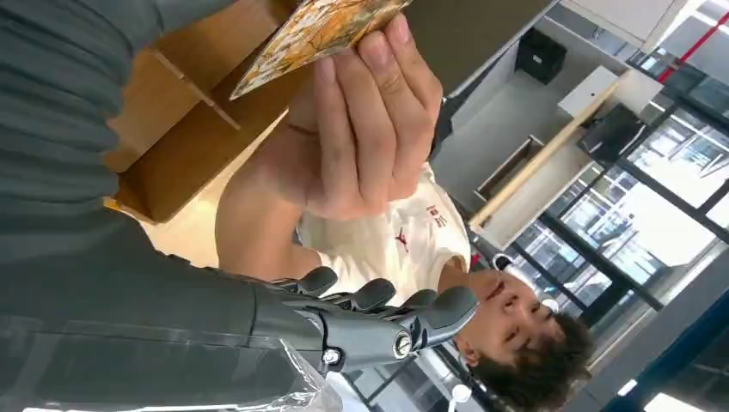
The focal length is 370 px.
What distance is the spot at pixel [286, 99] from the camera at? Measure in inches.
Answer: Depth: 10.6in.
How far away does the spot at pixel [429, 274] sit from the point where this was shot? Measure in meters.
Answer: Roughly 0.739m.
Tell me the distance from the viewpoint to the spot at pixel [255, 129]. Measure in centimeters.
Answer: Around 26.9cm.
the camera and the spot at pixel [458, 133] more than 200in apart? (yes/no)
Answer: no
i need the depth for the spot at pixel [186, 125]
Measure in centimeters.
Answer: I'd say 28.5cm.
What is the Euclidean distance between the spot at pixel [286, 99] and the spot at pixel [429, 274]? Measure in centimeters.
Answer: Estimated: 54.6cm.
